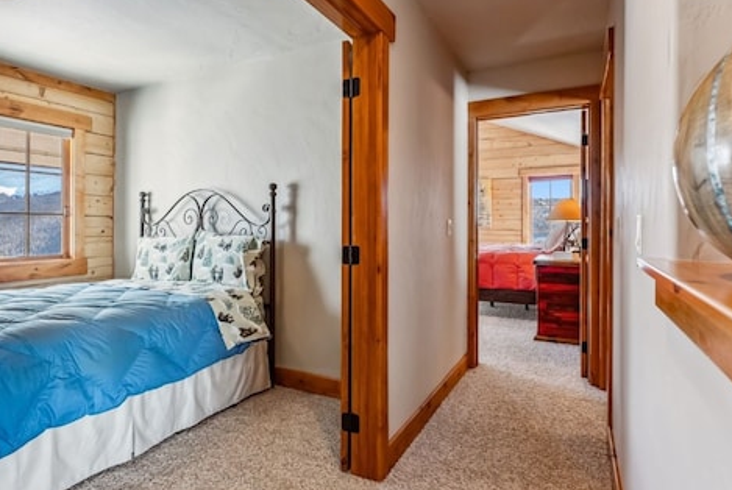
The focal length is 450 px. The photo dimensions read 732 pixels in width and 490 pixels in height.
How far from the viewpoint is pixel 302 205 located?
3360 millimetres

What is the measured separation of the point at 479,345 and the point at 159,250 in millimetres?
2990

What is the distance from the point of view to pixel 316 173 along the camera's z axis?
329 cm

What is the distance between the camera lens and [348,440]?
85.5 inches

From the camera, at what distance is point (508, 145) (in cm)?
844

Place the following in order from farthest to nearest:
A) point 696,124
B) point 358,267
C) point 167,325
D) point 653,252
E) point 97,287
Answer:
point 97,287 > point 167,325 > point 358,267 > point 653,252 > point 696,124

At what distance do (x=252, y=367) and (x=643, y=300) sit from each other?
2.47 m

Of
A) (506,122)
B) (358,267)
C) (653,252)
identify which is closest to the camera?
(653,252)

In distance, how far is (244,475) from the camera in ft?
7.10

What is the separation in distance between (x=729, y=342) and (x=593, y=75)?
3.35 meters

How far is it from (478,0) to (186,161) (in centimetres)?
271

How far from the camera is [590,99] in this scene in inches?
127

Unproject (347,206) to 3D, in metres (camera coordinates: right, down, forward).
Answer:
(-0.09, -0.18, 2.12)

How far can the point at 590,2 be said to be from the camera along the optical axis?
2501 mm

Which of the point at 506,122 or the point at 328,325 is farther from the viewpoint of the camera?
the point at 506,122

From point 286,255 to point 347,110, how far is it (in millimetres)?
1601

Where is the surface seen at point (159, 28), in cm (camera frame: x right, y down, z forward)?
(-139, -146, 294)

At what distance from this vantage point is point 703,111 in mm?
470

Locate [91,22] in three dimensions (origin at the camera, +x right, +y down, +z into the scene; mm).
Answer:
(-1794, -1455, 2847)

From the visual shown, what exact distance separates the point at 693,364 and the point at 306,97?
9.82 ft

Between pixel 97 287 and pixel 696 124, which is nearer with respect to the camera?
pixel 696 124

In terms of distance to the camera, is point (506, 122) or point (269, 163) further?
point (506, 122)

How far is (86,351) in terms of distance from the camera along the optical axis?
7.07ft
